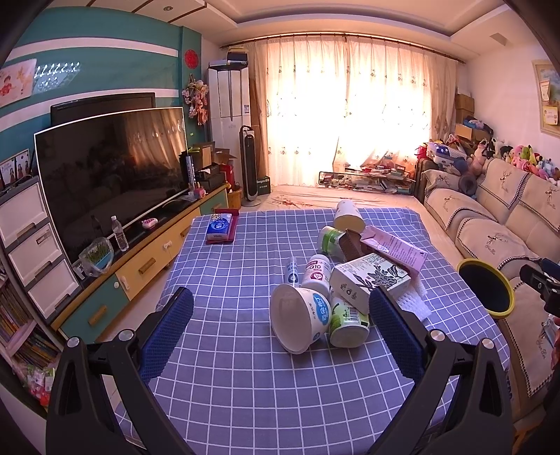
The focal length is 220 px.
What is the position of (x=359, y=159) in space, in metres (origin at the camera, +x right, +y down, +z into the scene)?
(1.119, -0.985, 2.711)

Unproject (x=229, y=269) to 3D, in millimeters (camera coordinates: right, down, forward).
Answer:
(-99, 79, 426)

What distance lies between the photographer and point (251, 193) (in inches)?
105.20

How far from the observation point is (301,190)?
2610 mm

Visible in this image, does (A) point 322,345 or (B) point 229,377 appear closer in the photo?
(B) point 229,377

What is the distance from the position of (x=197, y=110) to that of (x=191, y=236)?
7.073 ft

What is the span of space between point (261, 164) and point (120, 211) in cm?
199.2

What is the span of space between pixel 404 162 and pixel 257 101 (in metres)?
2.22

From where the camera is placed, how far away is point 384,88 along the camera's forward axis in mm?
2126

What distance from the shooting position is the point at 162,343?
0.228ft

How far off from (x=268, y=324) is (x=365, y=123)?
2906 mm

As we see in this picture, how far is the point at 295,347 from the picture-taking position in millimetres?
248

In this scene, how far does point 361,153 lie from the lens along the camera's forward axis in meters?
2.67

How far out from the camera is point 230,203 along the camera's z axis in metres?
2.41

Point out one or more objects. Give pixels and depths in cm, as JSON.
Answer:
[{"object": "white tub", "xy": [300, 317], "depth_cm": 24.9}, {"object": "small white bottle", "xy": [317, 271], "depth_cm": 34.4}, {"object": "pink box", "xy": [394, 247], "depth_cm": 32.6}, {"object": "cream paper cup", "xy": [345, 216], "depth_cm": 49.0}, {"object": "flowered carton", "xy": [371, 280], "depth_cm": 26.7}, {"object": "green-labelled cup", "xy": [348, 324], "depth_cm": 23.7}]

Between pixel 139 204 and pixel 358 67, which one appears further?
pixel 358 67

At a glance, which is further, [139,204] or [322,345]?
[139,204]

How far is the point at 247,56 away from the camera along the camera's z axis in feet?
7.29
